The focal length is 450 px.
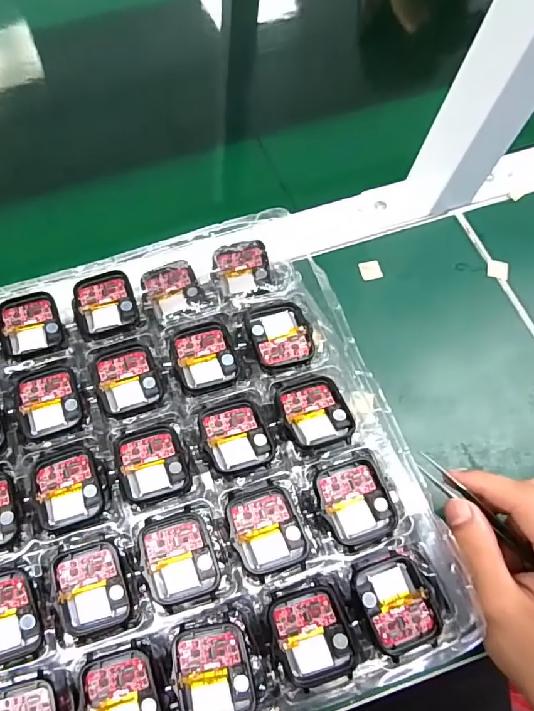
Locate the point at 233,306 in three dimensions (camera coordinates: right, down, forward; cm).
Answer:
(-2.4, -2.8, 30.1)

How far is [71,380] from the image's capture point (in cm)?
25.9

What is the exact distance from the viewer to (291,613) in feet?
0.688

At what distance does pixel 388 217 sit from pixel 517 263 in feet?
0.346

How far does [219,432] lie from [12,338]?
14.6 cm

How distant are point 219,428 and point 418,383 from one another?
6.42 inches

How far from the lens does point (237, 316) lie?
0.970 feet

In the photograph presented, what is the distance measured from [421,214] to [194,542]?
0.319 meters

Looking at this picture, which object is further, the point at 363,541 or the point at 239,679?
the point at 363,541

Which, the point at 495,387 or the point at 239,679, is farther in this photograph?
the point at 495,387

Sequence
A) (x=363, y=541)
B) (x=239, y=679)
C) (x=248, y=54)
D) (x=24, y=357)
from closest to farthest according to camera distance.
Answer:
(x=239, y=679) → (x=363, y=541) → (x=24, y=357) → (x=248, y=54)

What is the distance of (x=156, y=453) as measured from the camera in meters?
0.245

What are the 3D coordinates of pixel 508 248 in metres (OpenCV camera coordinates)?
(0.184, -0.076, 0.408)

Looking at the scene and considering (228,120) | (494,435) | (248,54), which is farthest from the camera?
(228,120)

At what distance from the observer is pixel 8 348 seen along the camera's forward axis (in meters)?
0.265

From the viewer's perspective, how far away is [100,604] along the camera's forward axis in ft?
0.655

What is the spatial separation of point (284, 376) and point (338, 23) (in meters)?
1.243

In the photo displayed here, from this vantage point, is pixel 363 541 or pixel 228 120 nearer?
pixel 363 541

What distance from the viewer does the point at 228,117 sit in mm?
797

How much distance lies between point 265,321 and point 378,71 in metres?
1.150

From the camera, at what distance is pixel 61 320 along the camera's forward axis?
11.03 inches

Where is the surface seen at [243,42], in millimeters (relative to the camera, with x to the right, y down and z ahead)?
(-43, -416, 712)

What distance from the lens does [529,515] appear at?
23.9 centimetres
